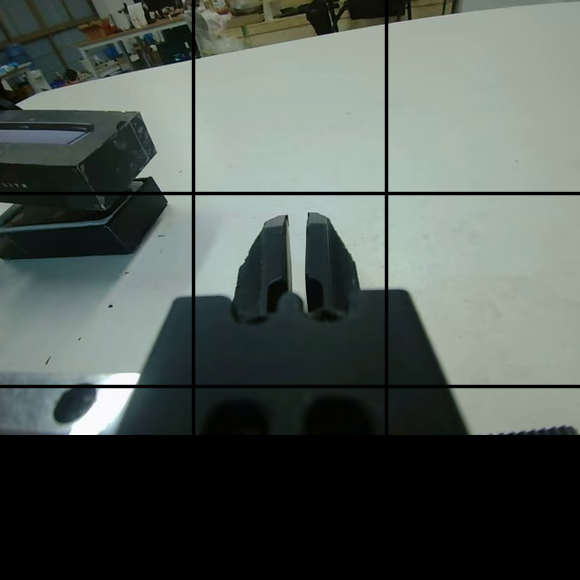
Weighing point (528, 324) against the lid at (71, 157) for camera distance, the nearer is point (528, 324).
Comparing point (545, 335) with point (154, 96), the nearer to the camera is point (545, 335).
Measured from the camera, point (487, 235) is 4.8 inches away.
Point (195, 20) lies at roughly 92.9 inches from the camera.
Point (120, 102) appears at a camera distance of 18.1 inches.
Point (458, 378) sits 3.2 inches from the camera.
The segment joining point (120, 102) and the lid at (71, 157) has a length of 16.0 inches.
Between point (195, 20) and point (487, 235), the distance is 114.7 inches.
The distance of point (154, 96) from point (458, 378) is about 20.2 inches.
